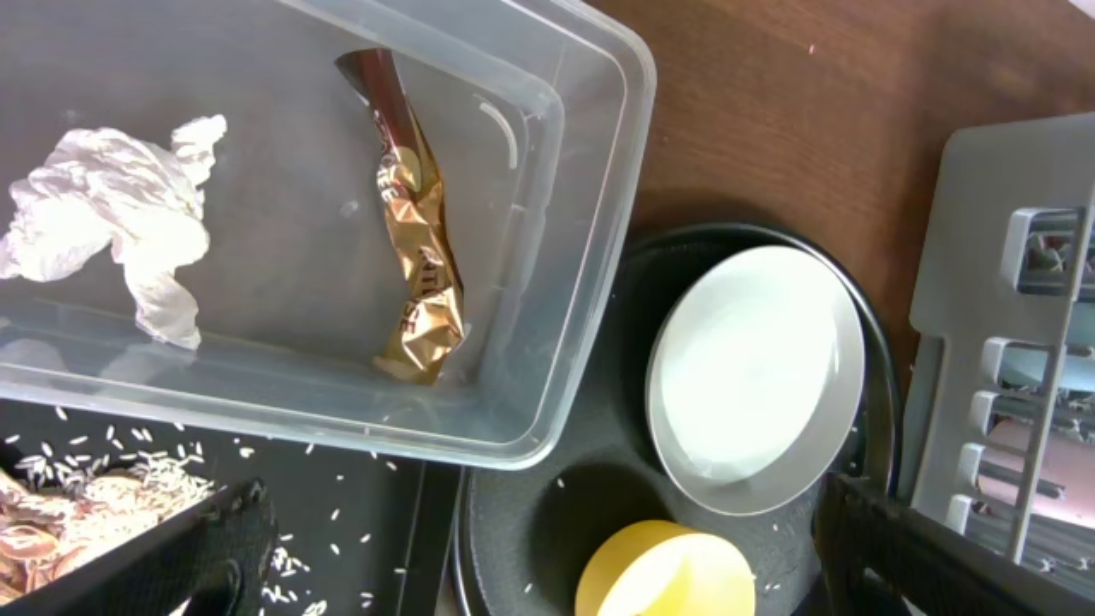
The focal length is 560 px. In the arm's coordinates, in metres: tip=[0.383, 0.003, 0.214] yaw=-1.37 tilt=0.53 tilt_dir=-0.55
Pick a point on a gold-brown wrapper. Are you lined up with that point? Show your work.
Gold-brown wrapper: pixel (428, 336)
Spot straight below the gripper: (400, 346)
Error right in the image: about 0.013 m
Error up in the image: about 0.005 m
Image right, in the arm's axes = (cos(yaw), sin(yaw)) = (cos(-1.37), sin(-1.37)) = (0.199, -0.980)
Image up, in the arm's axes = (-sin(yaw), cos(yaw)) = (0.980, 0.199)
Move = error right * image right + error up * image up = 0.013 * (0.199, -0.980) + 0.005 * (0.980, 0.199) = (0.007, -0.012) m
Goal = tip + move = (0.383, 0.003) + (0.007, -0.012) = (0.390, -0.009) m
Distance to move = sqrt(0.007^2 + (-0.012)^2) = 0.014 m
Lined up (within 0.02 m)? 0.014 < 0.02, so yes
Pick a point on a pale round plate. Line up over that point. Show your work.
Pale round plate: pixel (755, 377)
Spot straight below the gripper: (400, 346)
Error right in the image: about 0.251 m
Error up in the image: about -0.037 m
Image right, in the arm's axes = (cos(yaw), sin(yaw)) = (cos(-1.37), sin(-1.37)) = (0.199, -0.980)
Image up, in the arm's axes = (-sin(yaw), cos(yaw)) = (0.980, 0.199)
Move = error right * image right + error up * image up = 0.251 * (0.199, -0.980) + (-0.037) * (0.980, 0.199) = (0.014, -0.253) m
Goal = tip + move = (0.383, 0.003) + (0.014, -0.253) = (0.397, -0.250) m
Distance to move = sqrt(0.014^2 + (-0.253)^2) = 0.253 m
Lined up before the move (within 0.02 m)? 0.253 >= 0.02, so no
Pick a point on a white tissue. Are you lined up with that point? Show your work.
White tissue: pixel (112, 194)
Spot straight below the gripper: (400, 346)
Error right in the image: about -0.110 m
Error up in the image: about 0.066 m
Image right, in the arm's axes = (cos(yaw), sin(yaw)) = (cos(-1.37), sin(-1.37)) = (0.199, -0.980)
Image up, in the arm's axes = (-sin(yaw), cos(yaw)) = (0.980, 0.199)
Move = error right * image right + error up * image up = -0.110 * (0.199, -0.980) + 0.066 * (0.980, 0.199) = (0.043, 0.121) m
Goal = tip + move = (0.383, 0.003) + (0.043, 0.121) = (0.426, 0.124) m
Distance to move = sqrt(0.043^2 + 0.121^2) = 0.128 m
Lined up (within 0.02 m)? 0.128 >= 0.02, so no
